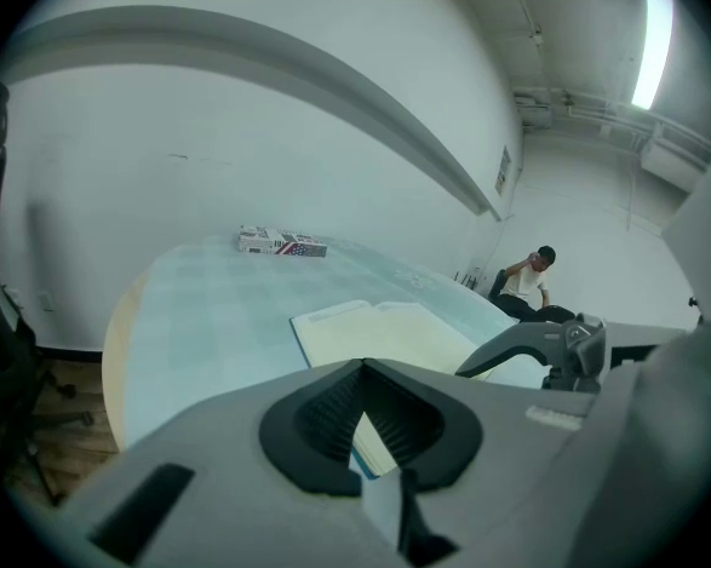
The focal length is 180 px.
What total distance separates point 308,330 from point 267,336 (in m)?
0.054

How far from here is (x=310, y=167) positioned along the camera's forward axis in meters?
0.722

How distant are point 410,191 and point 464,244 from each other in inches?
49.16

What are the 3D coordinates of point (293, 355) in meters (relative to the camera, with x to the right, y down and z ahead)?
(-0.070, 0.083, 0.198)

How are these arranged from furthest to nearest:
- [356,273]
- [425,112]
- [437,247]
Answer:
1. [437,247]
2. [425,112]
3. [356,273]

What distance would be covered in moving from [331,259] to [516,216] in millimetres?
2912

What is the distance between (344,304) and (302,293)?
0.082 meters

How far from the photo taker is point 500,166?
147.5 cm

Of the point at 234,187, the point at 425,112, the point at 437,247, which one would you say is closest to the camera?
the point at 234,187

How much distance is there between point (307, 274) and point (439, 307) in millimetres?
343

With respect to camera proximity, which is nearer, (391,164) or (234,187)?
(234,187)

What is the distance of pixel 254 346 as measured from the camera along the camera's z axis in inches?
7.43

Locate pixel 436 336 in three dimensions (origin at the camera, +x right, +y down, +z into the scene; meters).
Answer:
(0.146, 0.095, 0.310)

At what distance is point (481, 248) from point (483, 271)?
449mm

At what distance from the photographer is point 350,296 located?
378 millimetres

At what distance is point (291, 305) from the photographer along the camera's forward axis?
28.5 cm

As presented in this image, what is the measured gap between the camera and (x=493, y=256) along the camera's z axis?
7.580ft

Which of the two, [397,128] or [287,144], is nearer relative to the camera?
[287,144]

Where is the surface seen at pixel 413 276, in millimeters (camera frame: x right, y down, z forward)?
(213, -26, 650)

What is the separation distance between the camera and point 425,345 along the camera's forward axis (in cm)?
27.8

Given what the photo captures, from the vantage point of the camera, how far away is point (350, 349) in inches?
9.07

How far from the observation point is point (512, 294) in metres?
1.591

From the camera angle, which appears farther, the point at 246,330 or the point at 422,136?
the point at 422,136
